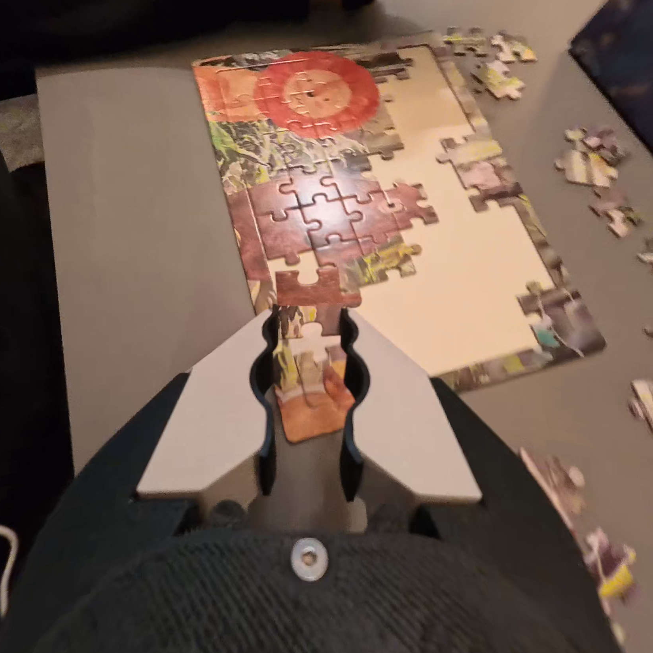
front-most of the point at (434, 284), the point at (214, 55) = point at (434, 284)
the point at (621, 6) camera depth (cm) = 28
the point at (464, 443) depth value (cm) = 7
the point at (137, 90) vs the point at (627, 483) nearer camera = point at (627, 483)
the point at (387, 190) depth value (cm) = 24
